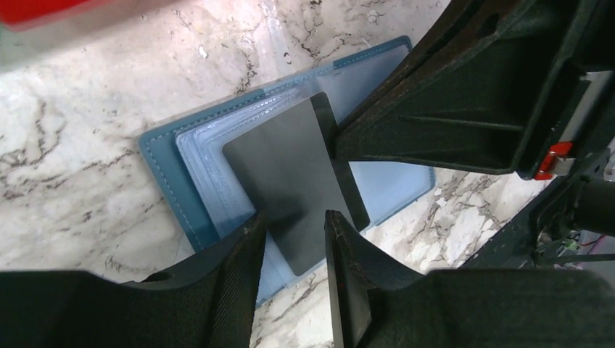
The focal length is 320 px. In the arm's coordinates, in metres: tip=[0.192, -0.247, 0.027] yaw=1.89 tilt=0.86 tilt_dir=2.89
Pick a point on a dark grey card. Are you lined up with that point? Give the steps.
Dark grey card: at (297, 184)
Where the gripper would land, going straight down: (283, 211)
Gap right in the picture ≈ 0.008 m
Gap up in the picture ≈ 0.013 m
Picture right, in the arm's axes = (cos(yaw), sin(yaw)) = (cos(1.89), sin(1.89)) = (-0.314, 0.949)
Picture up, in the arm's axes = (-sin(yaw), cos(yaw)) = (-0.949, -0.314)
Move = gap right × picture right + gap up × picture up = 0.008 × (-0.314, 0.949) + 0.013 × (-0.949, -0.314) = (-0.015, 0.004) m
Goal = tip + move = (0.192, -0.247) + (-0.015, 0.004) = (0.177, -0.243) m
Length of the move = √((-0.015)² + 0.004²) = 0.016 m
Lined up (within 0.02 m)? 0.016 < 0.02, so yes
